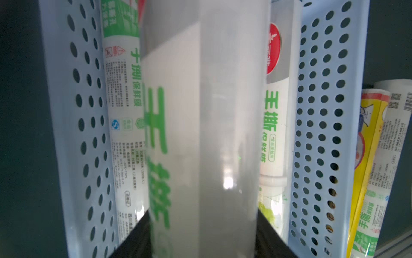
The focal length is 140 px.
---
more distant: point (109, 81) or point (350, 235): point (350, 235)
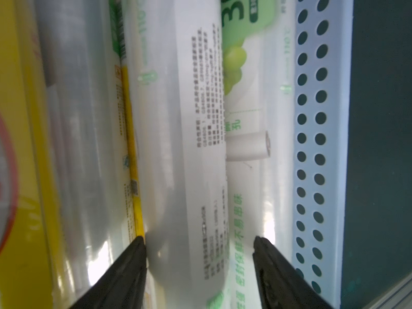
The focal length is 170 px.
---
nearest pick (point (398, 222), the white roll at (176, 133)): white roll at (176, 133)
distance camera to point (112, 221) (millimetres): 103
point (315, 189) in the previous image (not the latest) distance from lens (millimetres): 187
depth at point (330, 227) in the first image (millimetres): 177
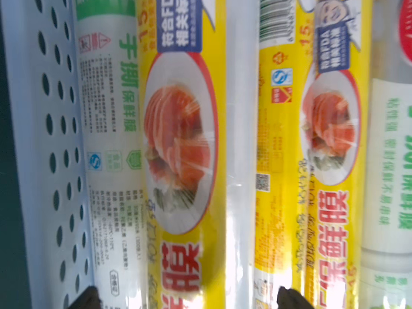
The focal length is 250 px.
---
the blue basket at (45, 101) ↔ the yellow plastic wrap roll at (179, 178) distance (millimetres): 59
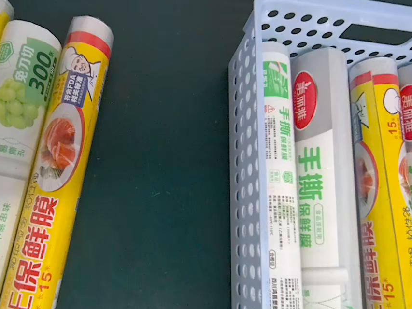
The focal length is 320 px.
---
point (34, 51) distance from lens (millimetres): 247
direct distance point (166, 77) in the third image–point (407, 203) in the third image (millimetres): 172
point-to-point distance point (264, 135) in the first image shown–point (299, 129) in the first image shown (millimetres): 67
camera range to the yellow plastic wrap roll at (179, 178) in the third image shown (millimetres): 101
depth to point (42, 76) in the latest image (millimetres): 251
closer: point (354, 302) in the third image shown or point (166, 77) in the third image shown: point (166, 77) in the third image shown
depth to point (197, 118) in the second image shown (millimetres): 72
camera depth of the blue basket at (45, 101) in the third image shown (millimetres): 94
